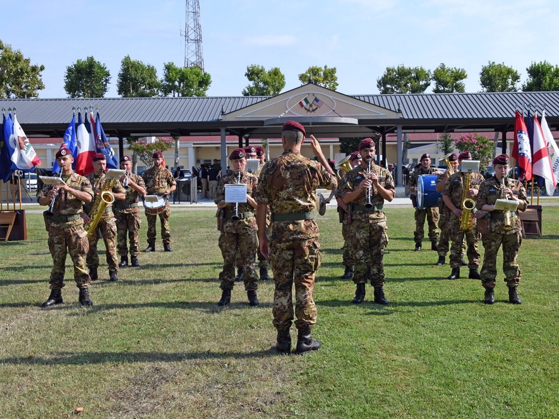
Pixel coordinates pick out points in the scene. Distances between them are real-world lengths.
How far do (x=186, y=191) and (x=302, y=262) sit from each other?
77.8 feet

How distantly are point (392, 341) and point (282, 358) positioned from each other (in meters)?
1.21

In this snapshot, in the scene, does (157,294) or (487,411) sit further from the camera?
(157,294)

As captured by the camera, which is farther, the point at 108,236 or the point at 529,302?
the point at 108,236

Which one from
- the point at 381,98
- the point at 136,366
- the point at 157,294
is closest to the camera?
the point at 136,366

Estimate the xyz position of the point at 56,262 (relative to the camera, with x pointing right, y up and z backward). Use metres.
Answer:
(-2.99, -0.71, -7.63)

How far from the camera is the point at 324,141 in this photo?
5526 cm

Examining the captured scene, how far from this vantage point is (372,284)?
7.56 meters

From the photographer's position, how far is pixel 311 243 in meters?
5.58

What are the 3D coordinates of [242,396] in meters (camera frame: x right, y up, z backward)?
(-0.30, -1.53, -4.61)

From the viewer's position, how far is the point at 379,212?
751cm

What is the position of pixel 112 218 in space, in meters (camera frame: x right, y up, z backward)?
(-2.92, -0.16, -9.95)

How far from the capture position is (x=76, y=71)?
6594 centimetres

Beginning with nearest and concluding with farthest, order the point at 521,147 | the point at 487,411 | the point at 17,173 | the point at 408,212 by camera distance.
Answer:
the point at 487,411
the point at 521,147
the point at 17,173
the point at 408,212

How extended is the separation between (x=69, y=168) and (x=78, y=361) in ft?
10.3

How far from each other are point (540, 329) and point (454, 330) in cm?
93

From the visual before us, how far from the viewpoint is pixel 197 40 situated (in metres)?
76.6

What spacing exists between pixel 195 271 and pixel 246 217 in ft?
9.52

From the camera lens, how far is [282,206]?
555cm

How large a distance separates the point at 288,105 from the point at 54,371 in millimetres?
23854

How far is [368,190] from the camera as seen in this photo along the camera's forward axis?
7.10m

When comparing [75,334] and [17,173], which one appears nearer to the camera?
[75,334]

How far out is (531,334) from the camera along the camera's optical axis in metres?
6.01
